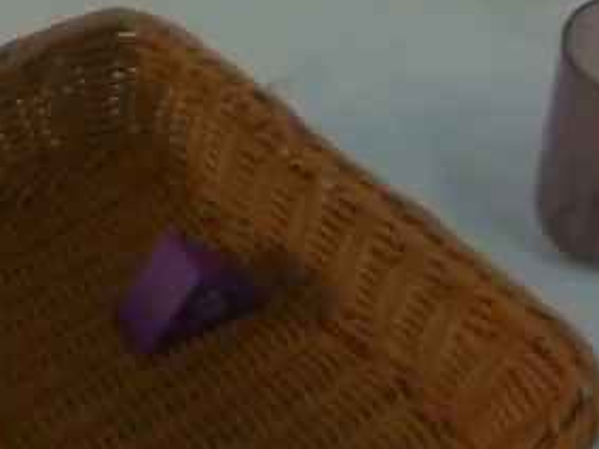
Give the depth of pixel (x=274, y=204) relative to the camera. In cm, please. Digits only.
Answer:
55.6
I'm trying to tell which is farther from the camera, pixel (x=485, y=18) or pixel (x=542, y=325).
Answer:
pixel (x=485, y=18)
How far does pixel (x=597, y=87) lie from the point of view of this shot, in cm? Digits only.
Answer:
50.9
How far away does pixel (x=49, y=178) sit from the point where this was shot, in cm? Digits only.
Answer:
59.8
